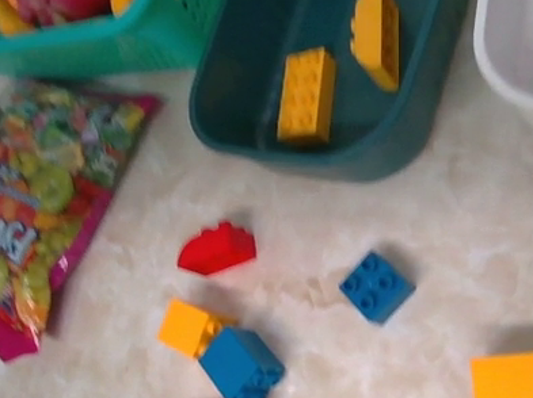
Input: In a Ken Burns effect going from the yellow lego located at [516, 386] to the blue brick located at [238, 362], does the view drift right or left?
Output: left
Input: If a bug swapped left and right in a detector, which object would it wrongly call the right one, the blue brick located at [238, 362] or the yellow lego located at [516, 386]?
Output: the blue brick
